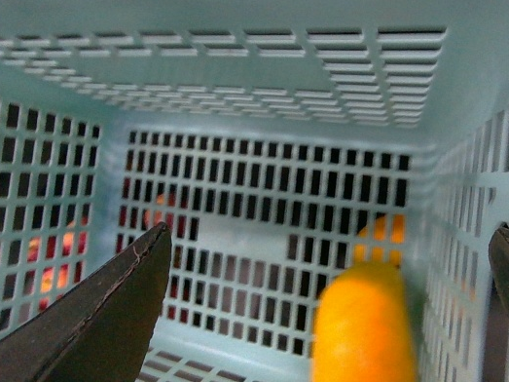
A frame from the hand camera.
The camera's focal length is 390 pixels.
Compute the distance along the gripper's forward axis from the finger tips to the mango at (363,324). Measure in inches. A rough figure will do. 3
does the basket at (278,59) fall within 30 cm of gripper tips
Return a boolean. true
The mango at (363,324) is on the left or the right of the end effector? right
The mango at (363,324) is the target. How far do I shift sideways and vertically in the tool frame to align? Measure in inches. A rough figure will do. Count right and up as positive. [1, -5]
